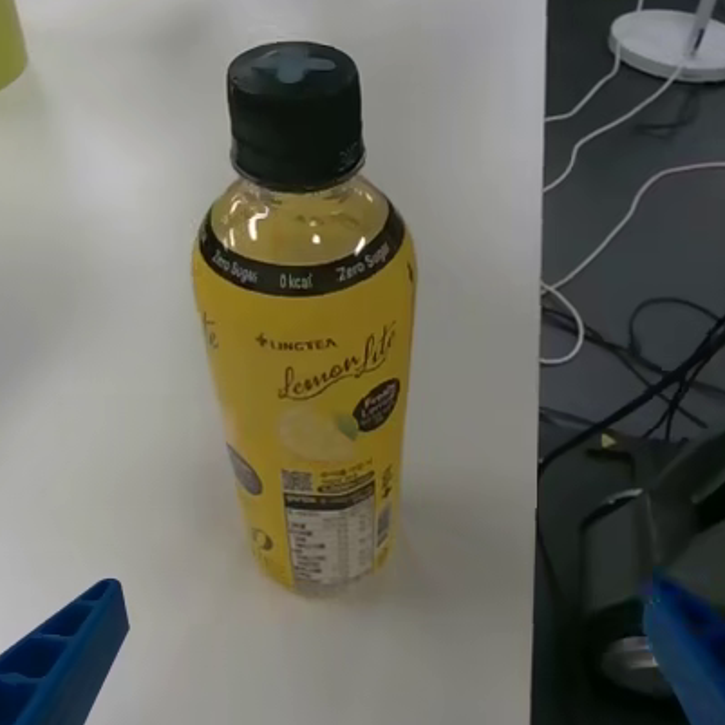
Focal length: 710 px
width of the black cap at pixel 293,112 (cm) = 2.9
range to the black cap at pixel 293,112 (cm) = 15.1
